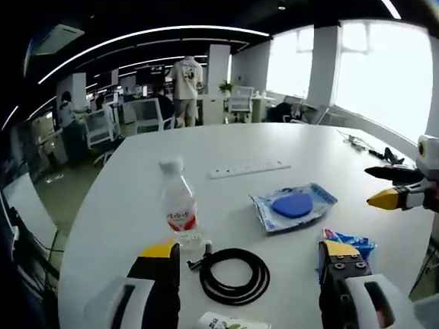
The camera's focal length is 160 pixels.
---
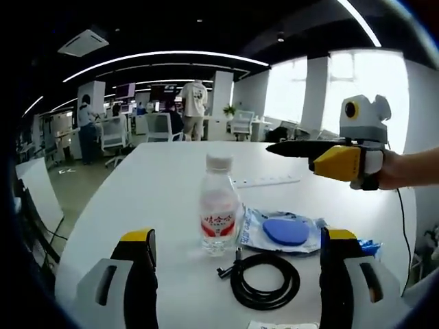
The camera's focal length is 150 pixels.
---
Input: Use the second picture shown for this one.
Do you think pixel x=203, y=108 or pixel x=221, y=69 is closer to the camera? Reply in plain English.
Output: Pixel x=203, y=108 is the nearer one.
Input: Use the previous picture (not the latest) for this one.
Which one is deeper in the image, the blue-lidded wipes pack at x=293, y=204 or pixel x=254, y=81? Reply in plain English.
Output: The farther one is pixel x=254, y=81.
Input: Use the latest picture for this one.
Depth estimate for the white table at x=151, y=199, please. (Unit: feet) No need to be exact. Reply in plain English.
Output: It's 1 ft away.
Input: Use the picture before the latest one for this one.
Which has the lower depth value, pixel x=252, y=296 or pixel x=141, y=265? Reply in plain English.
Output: The nearer one is pixel x=141, y=265.
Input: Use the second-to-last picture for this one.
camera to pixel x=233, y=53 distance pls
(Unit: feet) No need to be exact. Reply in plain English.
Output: Around 17 ft.
